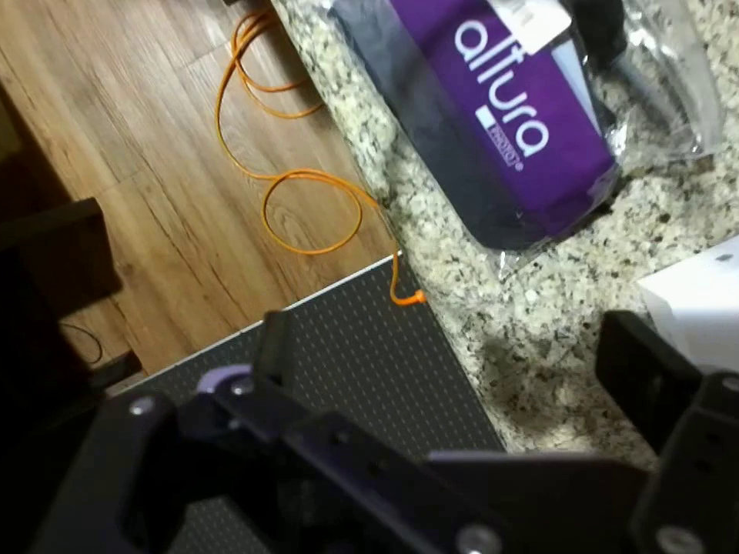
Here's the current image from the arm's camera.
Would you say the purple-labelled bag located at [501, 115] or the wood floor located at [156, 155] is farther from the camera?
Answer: The wood floor
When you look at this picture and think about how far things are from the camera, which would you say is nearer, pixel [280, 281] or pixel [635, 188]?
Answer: Pixel [635, 188]
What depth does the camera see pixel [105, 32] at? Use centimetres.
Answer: 114.6 centimetres
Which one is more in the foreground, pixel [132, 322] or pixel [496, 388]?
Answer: Pixel [496, 388]
